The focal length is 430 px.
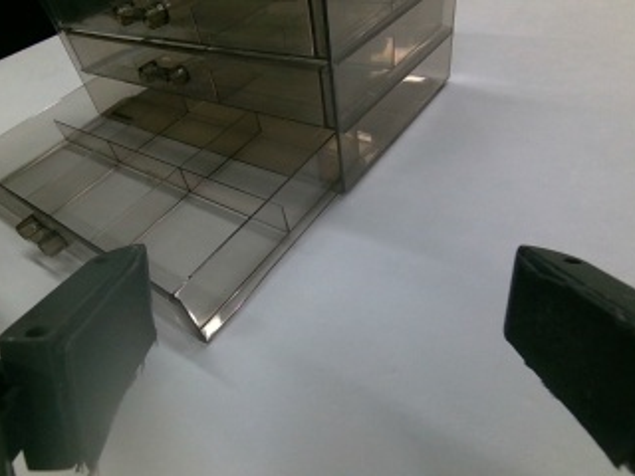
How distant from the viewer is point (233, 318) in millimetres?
180

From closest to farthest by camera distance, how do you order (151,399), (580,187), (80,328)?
(80,328) < (151,399) < (580,187)

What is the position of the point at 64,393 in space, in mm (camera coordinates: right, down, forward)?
(-37, 23, 60)

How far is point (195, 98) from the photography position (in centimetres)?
24.7

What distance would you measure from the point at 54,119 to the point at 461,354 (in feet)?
1.062

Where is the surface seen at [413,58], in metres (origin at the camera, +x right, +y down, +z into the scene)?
(0.052, -0.098, 0.238)

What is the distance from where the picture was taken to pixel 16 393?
0.194ft

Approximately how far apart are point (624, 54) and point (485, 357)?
0.806 feet

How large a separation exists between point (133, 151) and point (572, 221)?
10.15 inches

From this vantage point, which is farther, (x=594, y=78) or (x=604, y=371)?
(x=594, y=78)

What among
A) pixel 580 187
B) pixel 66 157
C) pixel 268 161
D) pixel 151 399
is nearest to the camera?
pixel 151 399

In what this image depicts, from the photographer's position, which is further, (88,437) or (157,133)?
(157,133)

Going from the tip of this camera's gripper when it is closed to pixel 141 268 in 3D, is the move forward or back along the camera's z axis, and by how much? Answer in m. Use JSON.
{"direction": "back", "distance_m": 0.026}

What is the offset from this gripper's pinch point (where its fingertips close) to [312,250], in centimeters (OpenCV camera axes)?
(-0.4, 0.0, 8.9)

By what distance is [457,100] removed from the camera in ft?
0.903

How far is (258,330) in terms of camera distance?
174 mm

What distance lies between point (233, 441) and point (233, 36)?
174 mm

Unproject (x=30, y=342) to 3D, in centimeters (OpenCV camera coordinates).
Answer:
(-4.0, 1.5, 5.8)

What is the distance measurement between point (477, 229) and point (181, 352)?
138mm

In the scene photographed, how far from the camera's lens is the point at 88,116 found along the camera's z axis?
1.079 feet

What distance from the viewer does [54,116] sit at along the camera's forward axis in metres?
0.313

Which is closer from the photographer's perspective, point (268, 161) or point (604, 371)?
point (604, 371)

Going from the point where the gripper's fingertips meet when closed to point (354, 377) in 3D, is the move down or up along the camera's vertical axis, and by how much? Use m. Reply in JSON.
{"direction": "down", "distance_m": 0.044}

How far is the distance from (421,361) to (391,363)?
10 millimetres

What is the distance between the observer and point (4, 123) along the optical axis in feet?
1.152

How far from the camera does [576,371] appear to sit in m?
0.080

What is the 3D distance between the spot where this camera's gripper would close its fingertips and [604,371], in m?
0.062
